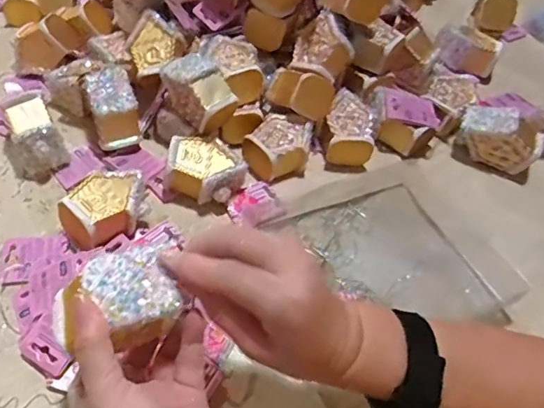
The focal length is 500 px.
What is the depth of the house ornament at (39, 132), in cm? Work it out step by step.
Edges: (10, 98), (49, 177)
True size ≈ 9.5 cm
Apparent size = √((49 - 10)² + (177 - 98)²) = 88 px
Depth = focal length · true size / apparent size = 500 · 9.5 / 88 = 54.0 cm
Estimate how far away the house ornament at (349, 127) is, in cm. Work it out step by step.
Edges: (346, 88), (343, 166)
True size ≈ 9.4 cm
Apparent size = √((346 - 343)² + (166 - 88)²) = 78 px
Depth = focal length · true size / apparent size = 500 · 9.4 / 78 = 60.3 cm
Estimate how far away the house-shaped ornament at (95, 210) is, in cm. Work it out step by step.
Edges: (58, 203), (142, 202)
True size ≈ 8.2 cm
Apparent size = √((142 - 58)² + (203 - 202)²) = 84 px
Depth = focal length · true size / apparent size = 500 · 8.2 / 84 = 48.8 cm
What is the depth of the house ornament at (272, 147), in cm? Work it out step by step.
Edges: (241, 146), (310, 146)
True size ≈ 7.9 cm
Apparent size = 310 - 241 = 69 px
Depth = focal length · true size / apparent size = 500 · 7.9 / 69 = 57.2 cm
